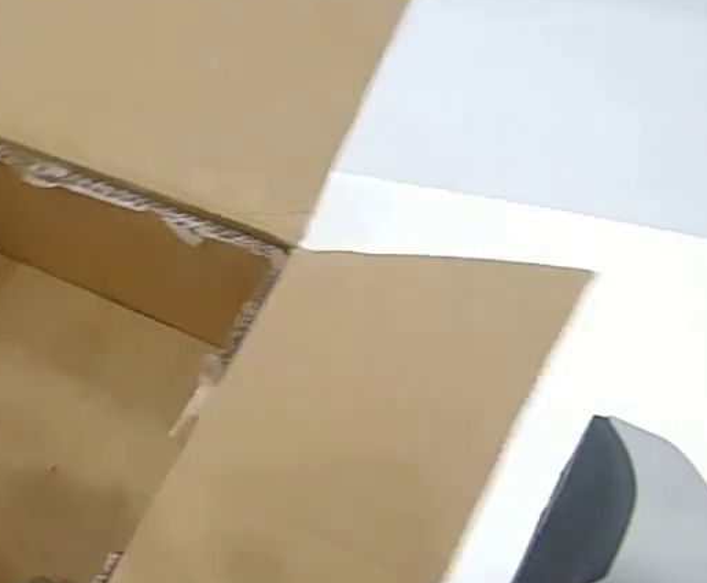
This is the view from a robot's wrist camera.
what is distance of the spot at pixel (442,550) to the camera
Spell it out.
One hundred ninety-six millimetres.

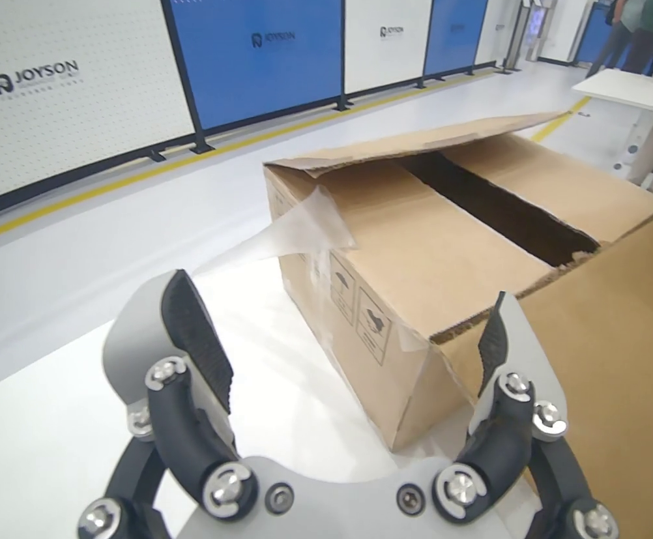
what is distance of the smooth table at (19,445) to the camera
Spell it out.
Two hundred sixty-seven millimetres.

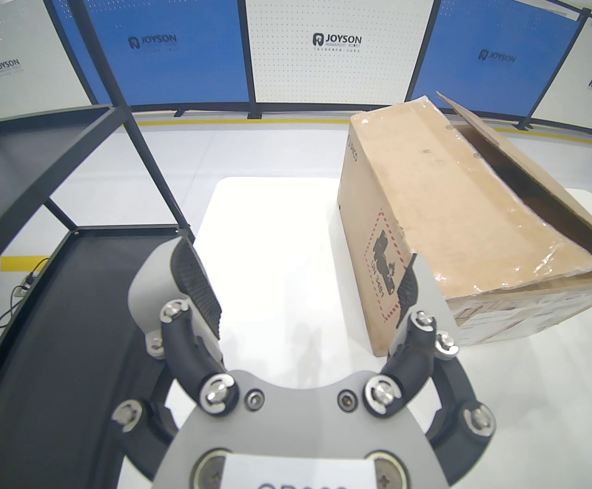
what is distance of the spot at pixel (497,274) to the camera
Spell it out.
One hundred fifty-nine millimetres.

